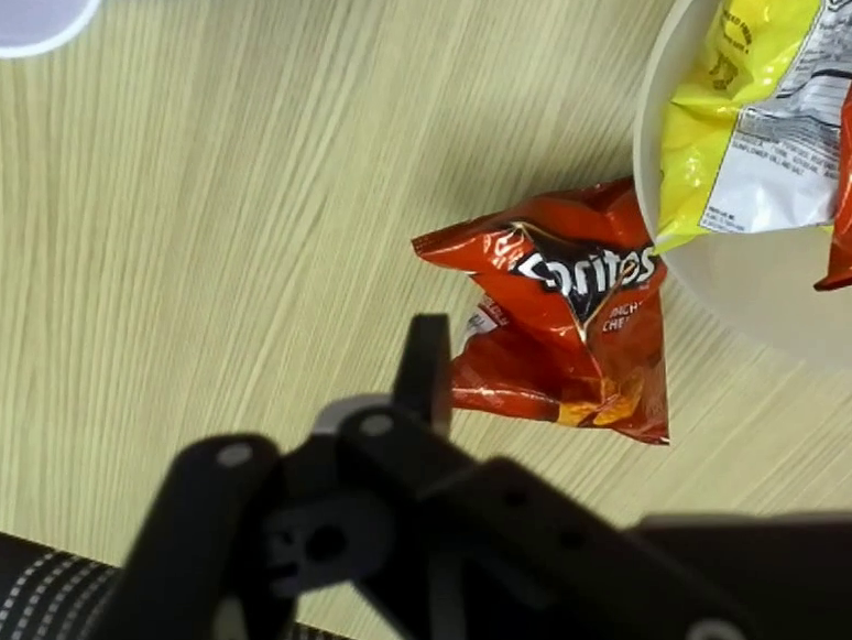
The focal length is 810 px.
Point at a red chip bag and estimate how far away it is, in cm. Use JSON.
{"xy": [559, 362], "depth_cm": 36.5}
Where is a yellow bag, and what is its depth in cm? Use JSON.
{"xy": [751, 131], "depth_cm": 29.2}
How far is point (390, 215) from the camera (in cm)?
41.1
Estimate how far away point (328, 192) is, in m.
0.407
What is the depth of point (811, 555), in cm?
9.2
